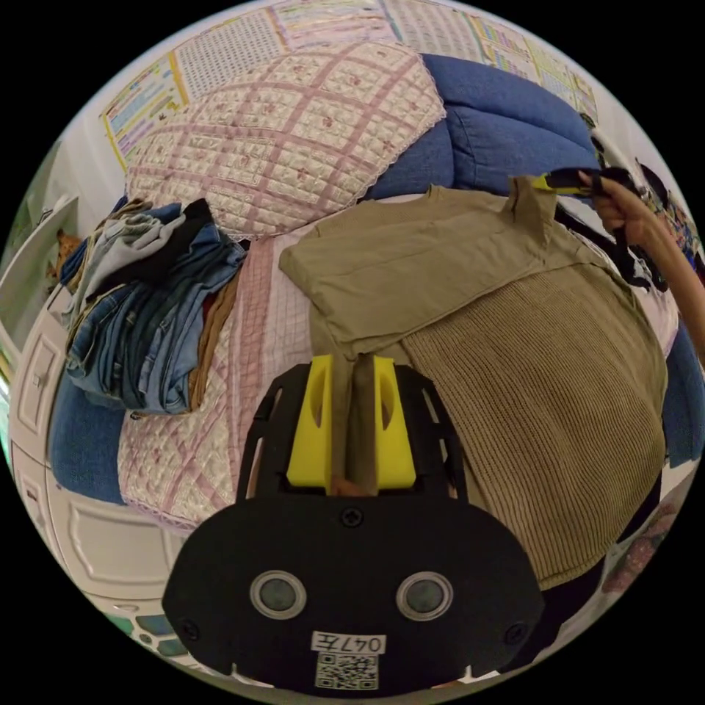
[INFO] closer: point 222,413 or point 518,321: point 518,321
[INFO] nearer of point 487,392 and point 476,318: point 487,392
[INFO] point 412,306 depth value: 0.40 meters
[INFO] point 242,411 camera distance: 0.44 meters
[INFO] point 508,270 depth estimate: 0.44 meters
